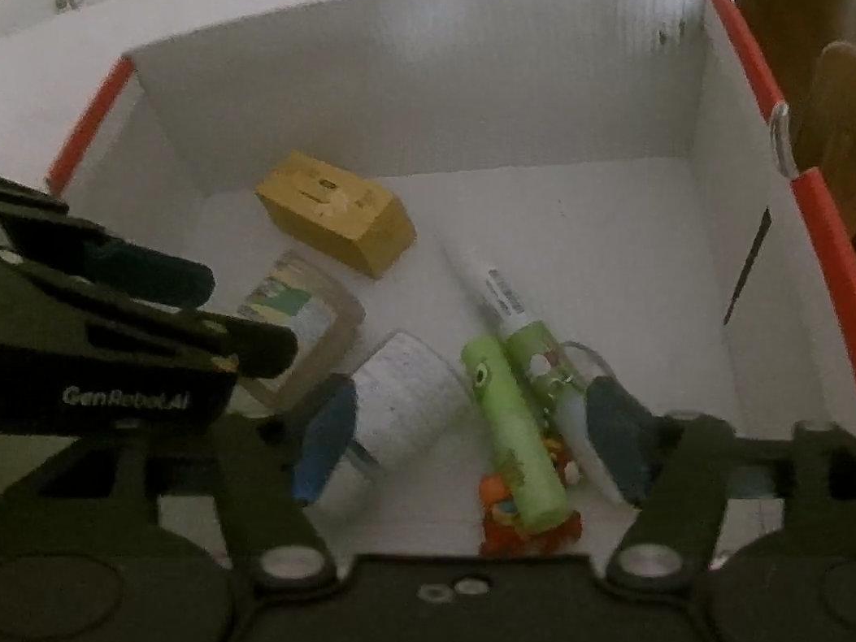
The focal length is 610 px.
Operator: Suppose the green marker at (524,464) is pushed on its left side, camera view. Does it slide toward the yellow block at (344,214)?
Robot: No
Operator: If you number the objects in this photo along a horizontal line so that the yellow block at (344,214) gets a larger number than the green marker at (524,464), do you start counting from the right or left?
Robot: Right
Operator: If the items were listed from top to bottom as they appear in the image, would the green marker at (524,464) come before the yellow block at (344,214)?
Robot: No
